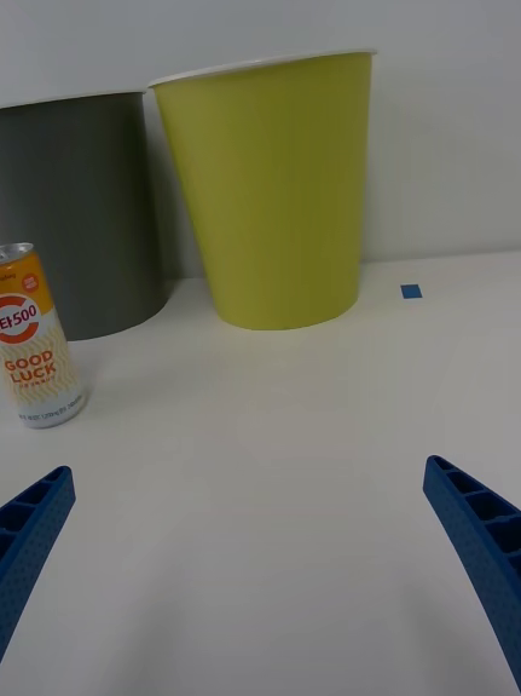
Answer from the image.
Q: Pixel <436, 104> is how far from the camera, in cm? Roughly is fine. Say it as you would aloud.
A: fifty-one centimetres
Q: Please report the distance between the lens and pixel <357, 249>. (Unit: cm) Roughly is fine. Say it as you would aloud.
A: forty-seven centimetres
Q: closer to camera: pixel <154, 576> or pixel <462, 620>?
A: pixel <462, 620>
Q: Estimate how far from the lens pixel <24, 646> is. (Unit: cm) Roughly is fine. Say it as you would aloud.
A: twenty-one centimetres
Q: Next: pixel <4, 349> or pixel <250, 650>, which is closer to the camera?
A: pixel <250, 650>
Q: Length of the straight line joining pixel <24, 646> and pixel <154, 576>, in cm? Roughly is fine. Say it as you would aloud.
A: six centimetres
